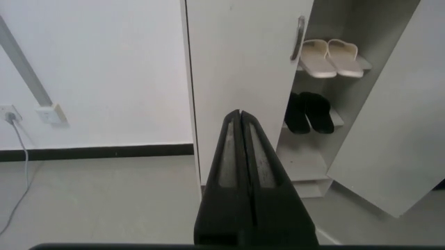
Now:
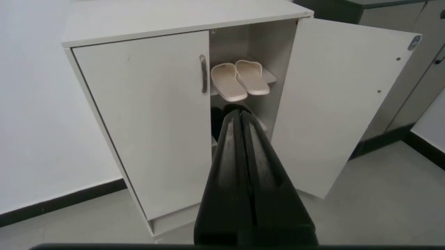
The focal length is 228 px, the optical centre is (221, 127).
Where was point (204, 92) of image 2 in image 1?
[292, 60]
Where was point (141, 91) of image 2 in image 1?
[235, 45]
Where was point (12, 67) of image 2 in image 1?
[126, 19]
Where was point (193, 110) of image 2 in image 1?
[277, 77]
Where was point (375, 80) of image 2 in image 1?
out of view
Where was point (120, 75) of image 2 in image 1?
[222, 24]
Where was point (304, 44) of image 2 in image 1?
[421, 23]
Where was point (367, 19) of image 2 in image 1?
out of view
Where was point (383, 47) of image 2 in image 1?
out of view
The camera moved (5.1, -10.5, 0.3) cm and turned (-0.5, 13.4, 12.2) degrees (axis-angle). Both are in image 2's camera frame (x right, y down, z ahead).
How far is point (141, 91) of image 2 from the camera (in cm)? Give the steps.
In image 1: (235, 45)
Lens distortion: small
Corrected for the turn = (235, 45) rotated by (0.5, -13.4, -12.2) degrees = (163, 46)
Parallax in y = 46 - 91 = -45 px
Pixels from centre = 46 - 127 = -81 px
Depth = (focal length * move down - pixels from centre * move ahead) / parallax = (228 * (-10.5) - (-81) * 0.3) / (-45) = (-2394 - (-24.3)) / (-45) = -2369.7 / (-45) = 52.7 cm
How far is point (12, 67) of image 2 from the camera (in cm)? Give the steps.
In image 1: (126, 19)
Lens distortion: small
Corrected for the turn = (126, 19) rotated by (0.5, -13.4, -12.2) degrees = (29, 32)
Parallax in y = 32 - 67 = -35 px
Pixels from centre = 32 - 127 = -95 px
Depth = (focal length * move down - pixels from centre * move ahead) / parallax = (228 * (-10.5) - (-95) * 0.3) / (-35) = (-2394 - (-28.5)) / (-35) = -2365.5 / (-35) = 67.6 cm
